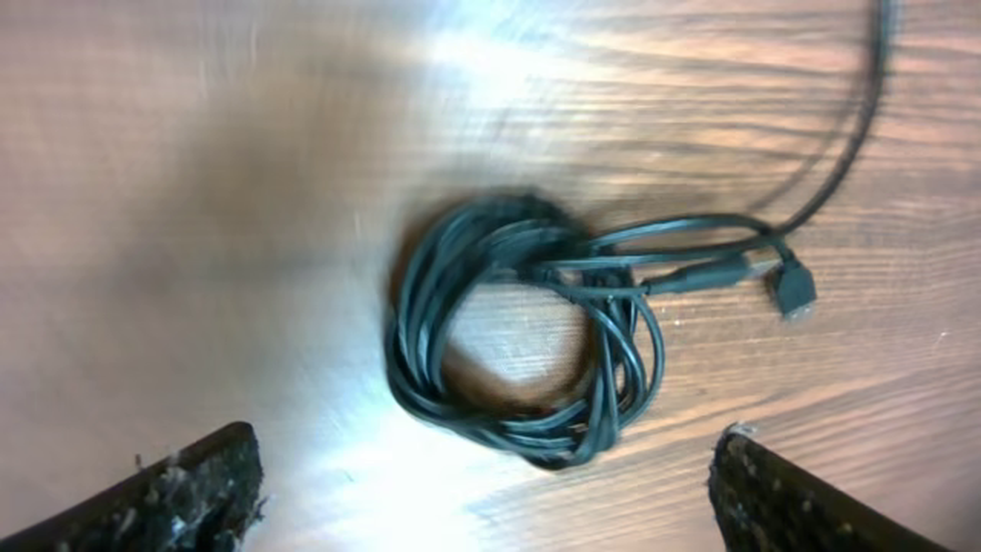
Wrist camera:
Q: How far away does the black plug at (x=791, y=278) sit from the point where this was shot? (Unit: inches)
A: 8.8 in
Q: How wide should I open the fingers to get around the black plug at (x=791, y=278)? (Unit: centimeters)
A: 2.0 cm
